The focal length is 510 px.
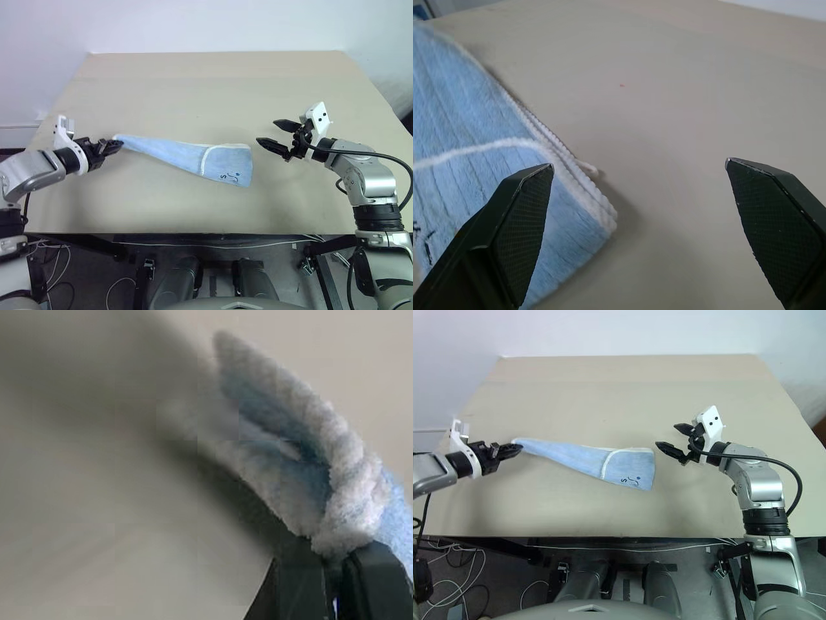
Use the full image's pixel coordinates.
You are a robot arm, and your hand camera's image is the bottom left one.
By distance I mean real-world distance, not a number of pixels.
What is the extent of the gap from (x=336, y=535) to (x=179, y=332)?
0.410 feet

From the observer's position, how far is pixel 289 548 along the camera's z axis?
0.083 metres

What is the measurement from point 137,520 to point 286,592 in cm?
9.2

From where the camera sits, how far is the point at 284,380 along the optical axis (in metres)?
0.107

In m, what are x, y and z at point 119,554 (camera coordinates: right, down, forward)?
(-0.025, 0.026, 0.151)

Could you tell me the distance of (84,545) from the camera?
14.5cm

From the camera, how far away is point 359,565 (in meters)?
0.075

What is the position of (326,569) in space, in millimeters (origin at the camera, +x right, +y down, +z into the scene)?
(20, 18, 83)

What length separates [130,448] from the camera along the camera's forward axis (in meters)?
0.162

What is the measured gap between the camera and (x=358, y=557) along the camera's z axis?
0.077 m

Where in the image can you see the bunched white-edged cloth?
(319, 469)

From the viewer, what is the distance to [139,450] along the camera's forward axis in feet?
0.538

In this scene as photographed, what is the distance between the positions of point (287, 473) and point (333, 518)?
1.04 inches

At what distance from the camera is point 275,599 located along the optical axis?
7.1cm
